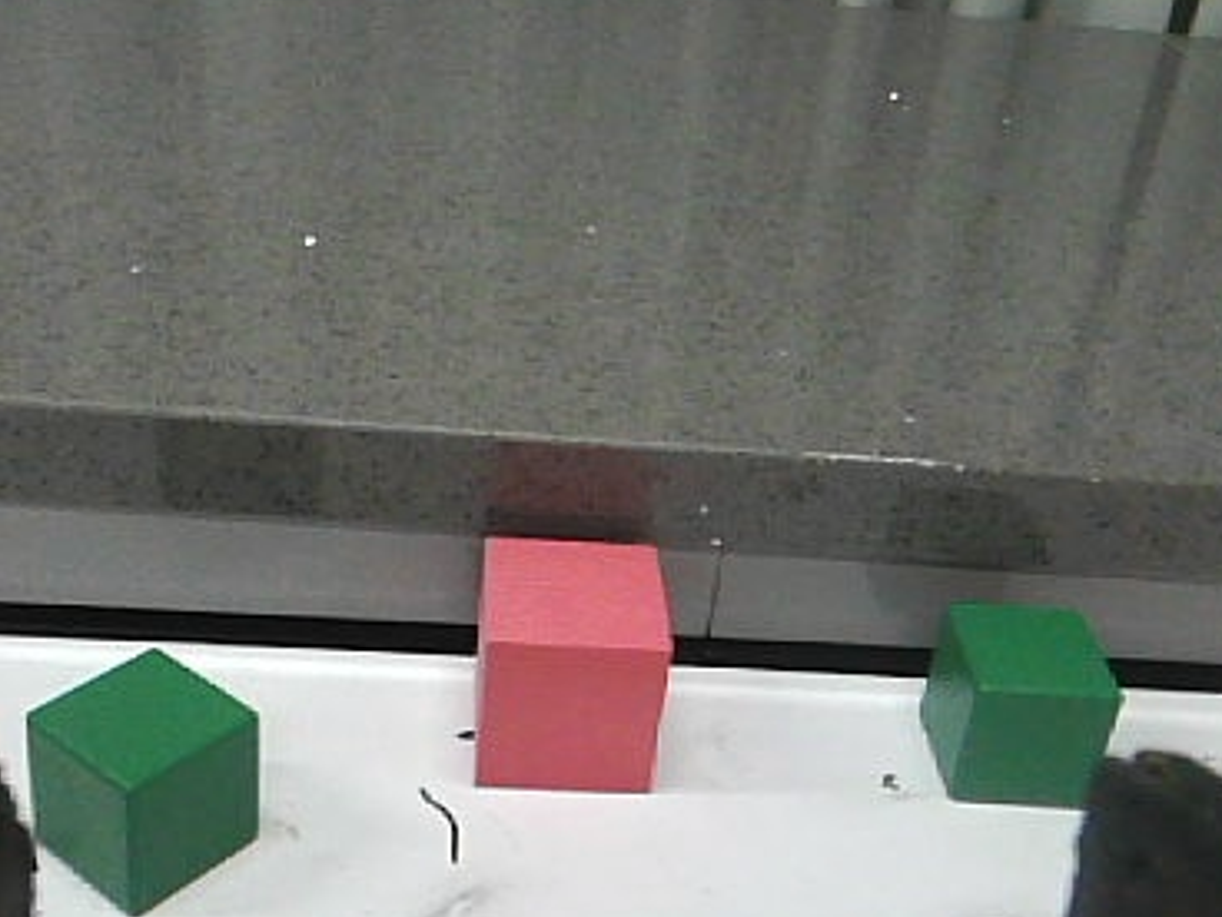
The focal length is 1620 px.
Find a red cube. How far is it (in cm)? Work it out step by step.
Location: (572, 662)
Edge pixels: (570, 789), (576, 543)
Size in pixels = √((576 − 570)² + (789 − 543)²) = 246 px
Actual size ≈ 8.1 cm
Distance from the camera = focal length × actual size / size in pixels = 1620 × 8.1 / 246 = 53.3 cm
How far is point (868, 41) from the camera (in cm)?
103.2
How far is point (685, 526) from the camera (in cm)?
57.1
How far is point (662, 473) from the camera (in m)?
0.558
